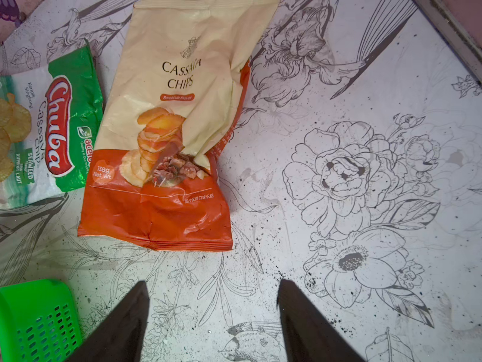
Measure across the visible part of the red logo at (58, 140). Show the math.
Real size ~ 13.9 cm
Edges: (57, 76), (60, 176)
Apparent size = sqrt((60 - 57)**2 + (176 - 76)**2) = 100 px
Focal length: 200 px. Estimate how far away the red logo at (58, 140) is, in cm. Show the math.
Distance from the camera = focal length * real size / apparent size = 200 * 13.9 / 100 = 27.8 cm
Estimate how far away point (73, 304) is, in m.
0.283
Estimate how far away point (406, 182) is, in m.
0.196
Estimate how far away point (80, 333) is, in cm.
27.9
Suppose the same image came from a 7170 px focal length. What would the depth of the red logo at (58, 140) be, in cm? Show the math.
Distance from the camera = focal length * real size / apparent size = 7170 * 13.9 / 100 = 996.6 cm
